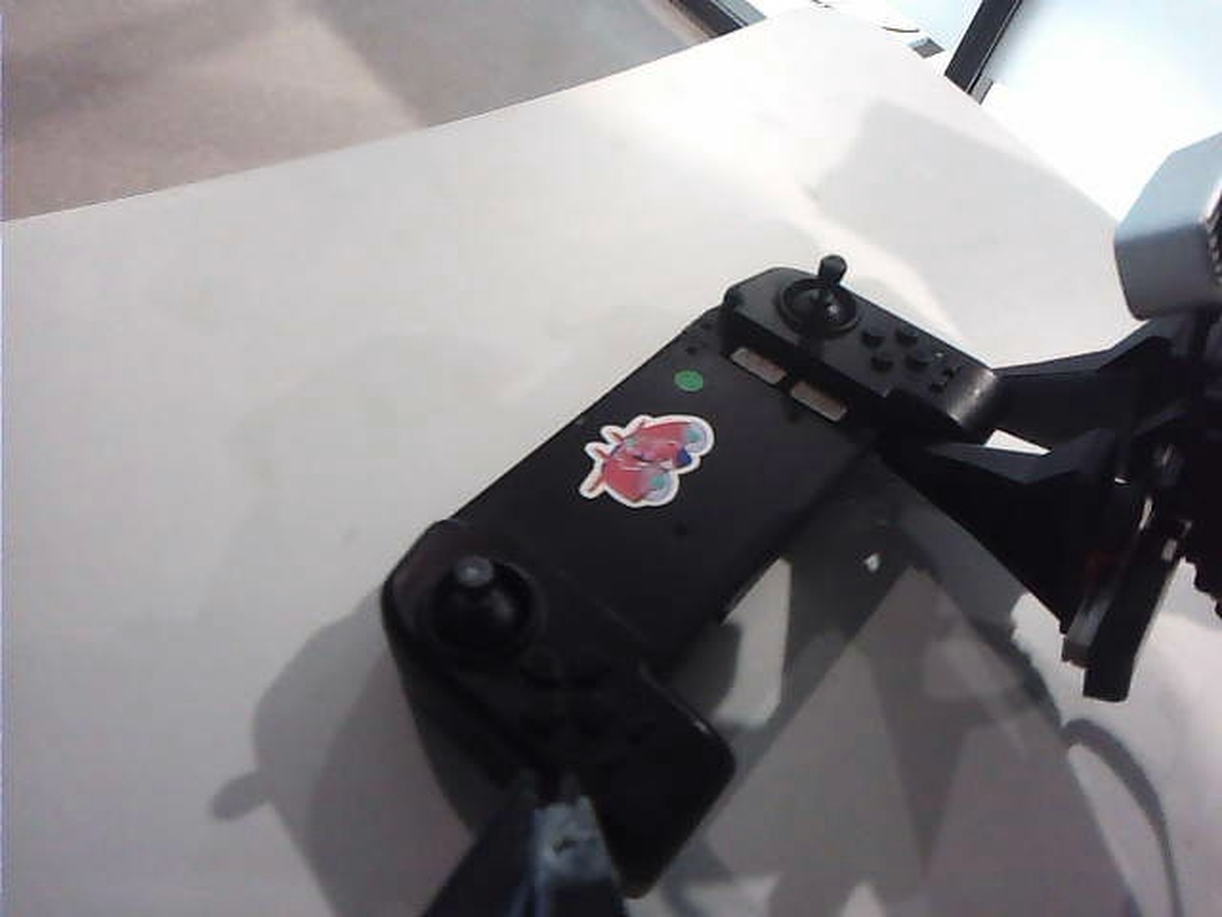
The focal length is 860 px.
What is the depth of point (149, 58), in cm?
142.3
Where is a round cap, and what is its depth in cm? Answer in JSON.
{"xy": [480, 595], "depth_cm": 22.4}
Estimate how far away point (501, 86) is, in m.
1.569
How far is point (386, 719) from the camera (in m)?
0.247
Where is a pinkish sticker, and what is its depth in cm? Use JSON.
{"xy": [650, 457], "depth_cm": 28.3}
